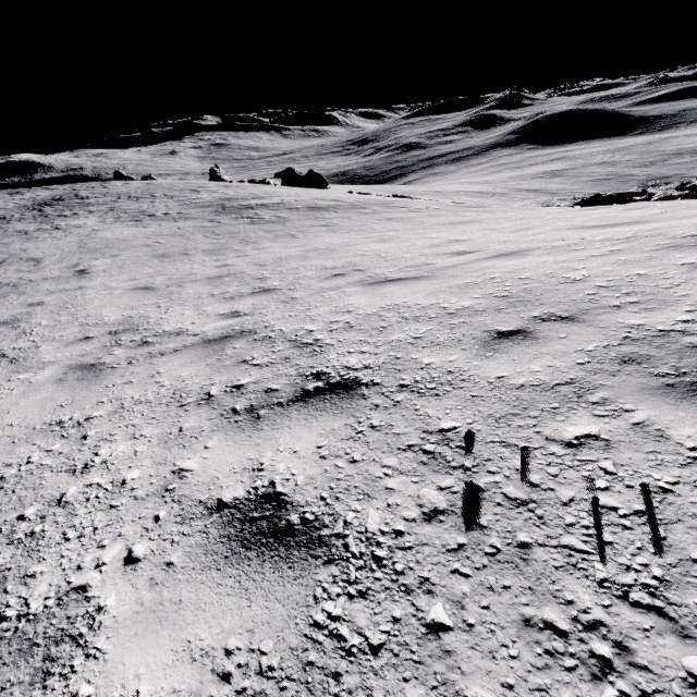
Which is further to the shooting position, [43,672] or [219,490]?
[219,490]

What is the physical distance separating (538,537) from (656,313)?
78.1 inches

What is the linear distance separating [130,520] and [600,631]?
1.98 metres

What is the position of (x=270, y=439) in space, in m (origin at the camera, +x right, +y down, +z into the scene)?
(-0.47, 0.55, 2.11)

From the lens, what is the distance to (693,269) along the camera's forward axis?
276 cm

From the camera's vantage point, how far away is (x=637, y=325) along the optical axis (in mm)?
2238

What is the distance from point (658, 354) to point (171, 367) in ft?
13.2

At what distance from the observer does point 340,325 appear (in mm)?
3621

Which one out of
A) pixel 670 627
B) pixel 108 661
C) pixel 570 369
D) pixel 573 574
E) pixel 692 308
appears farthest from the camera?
pixel 692 308

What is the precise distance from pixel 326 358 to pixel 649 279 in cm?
269

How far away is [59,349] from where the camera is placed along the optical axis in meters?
5.11

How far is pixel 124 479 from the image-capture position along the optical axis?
2104mm

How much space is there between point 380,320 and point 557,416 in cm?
198

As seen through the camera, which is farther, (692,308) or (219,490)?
(692,308)

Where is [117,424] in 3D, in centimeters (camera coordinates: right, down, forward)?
(-184, 60, 278)

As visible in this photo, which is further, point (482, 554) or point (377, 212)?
point (377, 212)

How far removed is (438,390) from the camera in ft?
7.00

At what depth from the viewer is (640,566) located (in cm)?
105

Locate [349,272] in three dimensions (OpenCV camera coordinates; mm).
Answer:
(10, -1376, 6336)

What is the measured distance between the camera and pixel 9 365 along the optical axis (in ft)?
15.9

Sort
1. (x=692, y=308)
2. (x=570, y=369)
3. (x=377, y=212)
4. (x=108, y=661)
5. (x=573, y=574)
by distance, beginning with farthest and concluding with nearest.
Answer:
(x=377, y=212), (x=692, y=308), (x=570, y=369), (x=108, y=661), (x=573, y=574)

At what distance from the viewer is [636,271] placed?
2988mm

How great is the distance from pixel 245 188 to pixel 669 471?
112 ft
